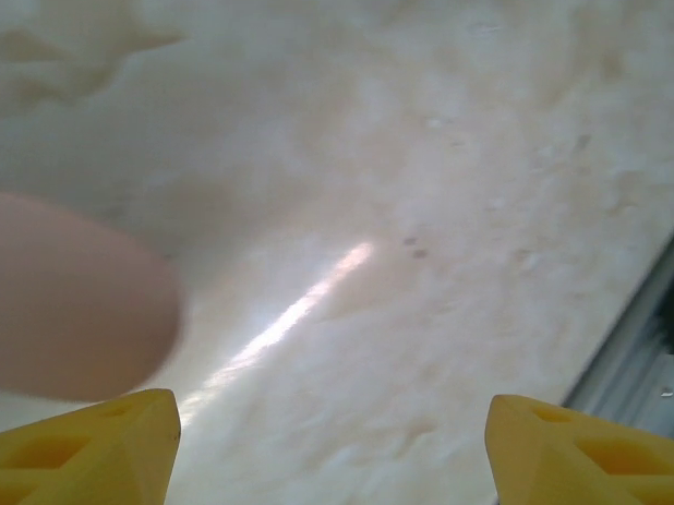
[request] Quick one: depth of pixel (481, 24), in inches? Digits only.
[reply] 7.6
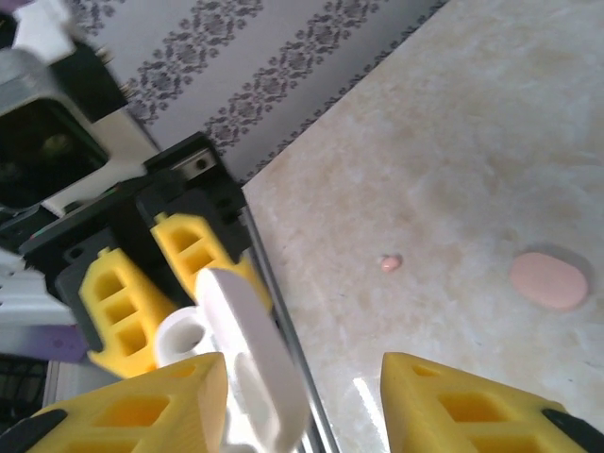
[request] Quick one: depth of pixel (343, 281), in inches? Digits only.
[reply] 18.2
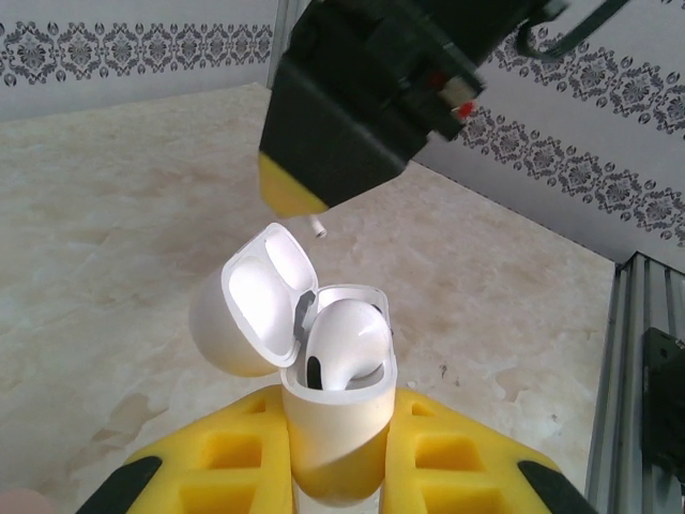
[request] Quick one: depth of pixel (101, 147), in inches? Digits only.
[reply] 20.2
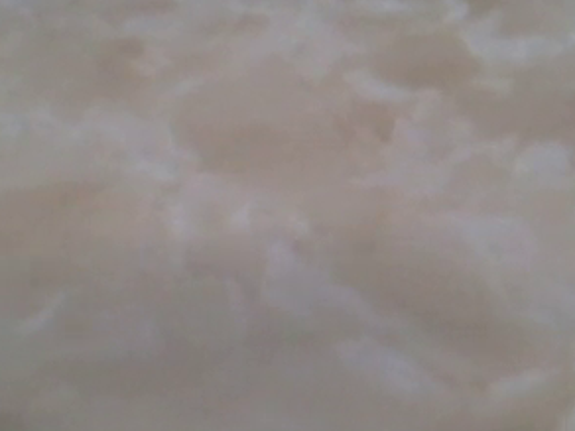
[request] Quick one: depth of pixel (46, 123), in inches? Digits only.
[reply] 10.1
